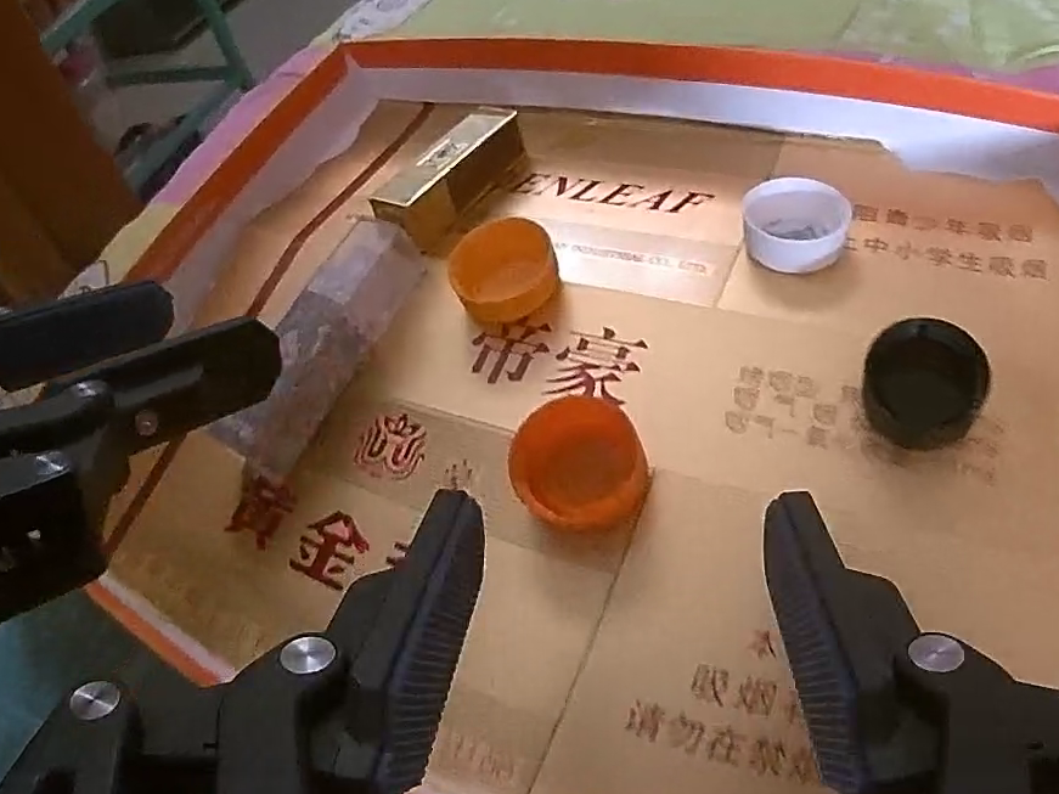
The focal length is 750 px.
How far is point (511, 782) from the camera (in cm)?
13.4
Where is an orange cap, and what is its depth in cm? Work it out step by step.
Pixel: (580, 459)
Endpoints: (546, 403), (610, 531)
Apparent size = √((610 - 546)² + (531 - 403)²) = 143 px
Physical size ≈ 3.3 cm
Depth = focal length · physical size / apparent size = 750 · 3.3 / 143 = 17.3 cm
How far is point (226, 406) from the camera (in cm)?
13.9
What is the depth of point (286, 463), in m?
0.189
